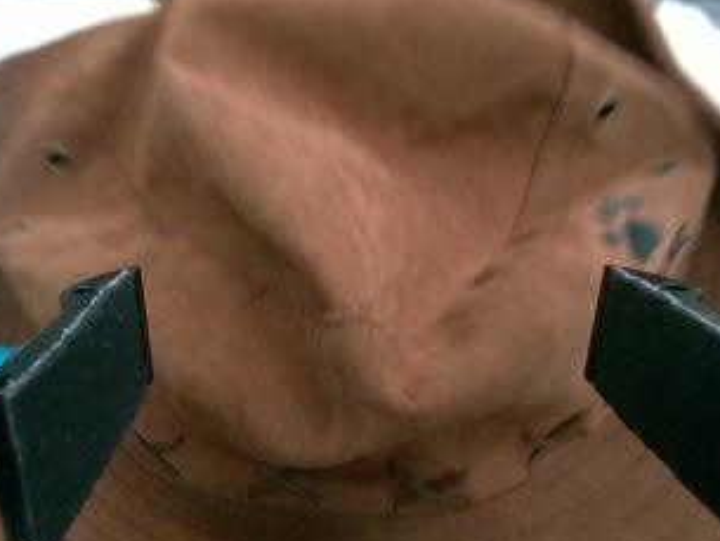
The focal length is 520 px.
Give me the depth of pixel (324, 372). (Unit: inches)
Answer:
The depth is 4.1 inches.
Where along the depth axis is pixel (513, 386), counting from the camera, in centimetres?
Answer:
Roughly 10.9 centimetres.
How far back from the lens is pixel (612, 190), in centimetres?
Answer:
It's about 15.1 centimetres away.
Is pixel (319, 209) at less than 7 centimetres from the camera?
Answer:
Nope.
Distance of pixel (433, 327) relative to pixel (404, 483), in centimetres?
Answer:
I get 4.7 centimetres.
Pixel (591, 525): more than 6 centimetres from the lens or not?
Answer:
Yep.
